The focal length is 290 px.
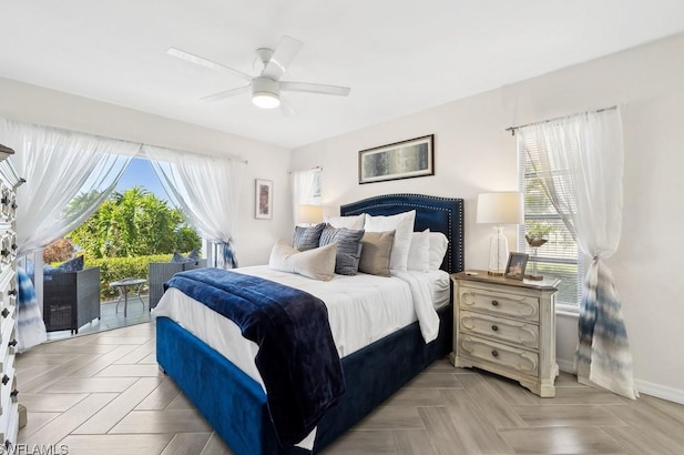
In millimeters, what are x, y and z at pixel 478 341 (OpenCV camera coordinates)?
(1128, 938, 2353)

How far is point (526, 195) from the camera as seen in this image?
2596 mm

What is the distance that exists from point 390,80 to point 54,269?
3.96 meters

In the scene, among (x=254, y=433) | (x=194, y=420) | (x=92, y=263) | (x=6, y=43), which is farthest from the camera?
(x=92, y=263)

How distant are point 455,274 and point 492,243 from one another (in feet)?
1.39

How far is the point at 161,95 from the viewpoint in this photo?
9.83 ft

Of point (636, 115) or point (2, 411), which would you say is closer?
point (2, 411)

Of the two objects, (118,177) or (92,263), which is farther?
(92,263)

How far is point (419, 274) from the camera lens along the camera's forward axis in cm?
254

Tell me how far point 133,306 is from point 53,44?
3.34m

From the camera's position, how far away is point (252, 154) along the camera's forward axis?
4.44m

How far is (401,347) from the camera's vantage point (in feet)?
6.83

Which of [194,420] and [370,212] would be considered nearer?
[194,420]

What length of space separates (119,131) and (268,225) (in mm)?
2202

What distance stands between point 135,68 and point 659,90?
160 inches

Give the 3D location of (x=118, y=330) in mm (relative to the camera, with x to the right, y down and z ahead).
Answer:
(-2556, 1172, 3318)

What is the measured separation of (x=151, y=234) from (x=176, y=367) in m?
3.24

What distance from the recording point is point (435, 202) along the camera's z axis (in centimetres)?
309

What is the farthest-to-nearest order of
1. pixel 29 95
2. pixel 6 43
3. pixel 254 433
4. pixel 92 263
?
pixel 92 263, pixel 29 95, pixel 6 43, pixel 254 433

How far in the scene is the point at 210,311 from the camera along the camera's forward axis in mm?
1786

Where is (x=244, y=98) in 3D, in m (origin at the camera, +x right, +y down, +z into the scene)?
(-1.03, -1.36, 3.03)

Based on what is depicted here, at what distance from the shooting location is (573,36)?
198 centimetres

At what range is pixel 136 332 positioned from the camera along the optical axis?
3.26m
